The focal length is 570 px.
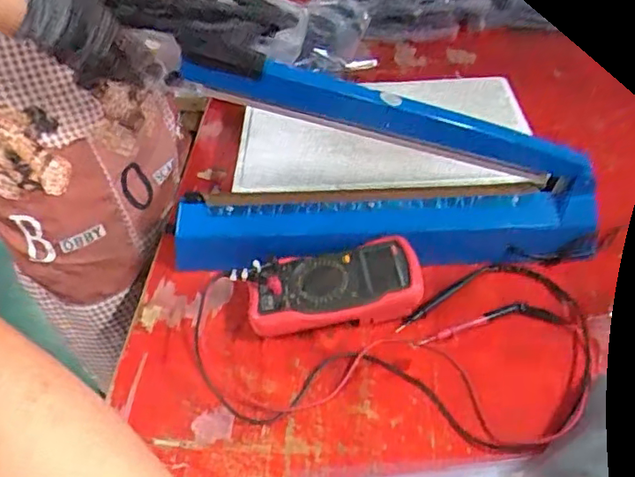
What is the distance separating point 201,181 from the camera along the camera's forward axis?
909mm

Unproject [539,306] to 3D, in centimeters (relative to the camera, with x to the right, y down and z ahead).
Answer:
(25.4, 7.8, 65.7)

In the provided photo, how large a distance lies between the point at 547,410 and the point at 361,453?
19.0 centimetres

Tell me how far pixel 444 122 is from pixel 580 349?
288 millimetres

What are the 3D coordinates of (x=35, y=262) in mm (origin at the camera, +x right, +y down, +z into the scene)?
(-361, 31, 735)

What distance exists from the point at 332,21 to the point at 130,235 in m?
0.62

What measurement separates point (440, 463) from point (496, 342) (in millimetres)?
158

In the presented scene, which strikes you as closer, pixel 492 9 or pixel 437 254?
pixel 437 254

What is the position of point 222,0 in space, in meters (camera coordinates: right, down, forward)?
(-0.108, -0.271, 0.655)

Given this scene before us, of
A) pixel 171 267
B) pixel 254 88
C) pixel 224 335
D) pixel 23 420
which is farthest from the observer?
pixel 171 267

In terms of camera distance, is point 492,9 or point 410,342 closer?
point 410,342

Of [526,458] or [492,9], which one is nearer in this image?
[526,458]

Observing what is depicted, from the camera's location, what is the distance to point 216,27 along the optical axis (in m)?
0.64

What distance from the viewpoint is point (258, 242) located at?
711 millimetres

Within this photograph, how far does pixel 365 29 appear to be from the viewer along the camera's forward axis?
3.735 feet

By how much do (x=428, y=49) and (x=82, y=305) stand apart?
35.02 inches

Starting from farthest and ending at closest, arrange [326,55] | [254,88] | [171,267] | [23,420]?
[326,55], [171,267], [254,88], [23,420]

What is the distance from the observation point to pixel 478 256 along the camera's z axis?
706mm

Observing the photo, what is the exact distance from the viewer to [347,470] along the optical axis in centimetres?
54.0

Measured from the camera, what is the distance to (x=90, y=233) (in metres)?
0.73

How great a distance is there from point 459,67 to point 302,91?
65.1 cm

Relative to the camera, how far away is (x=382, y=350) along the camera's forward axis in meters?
0.63

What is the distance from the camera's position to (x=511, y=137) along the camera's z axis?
653mm
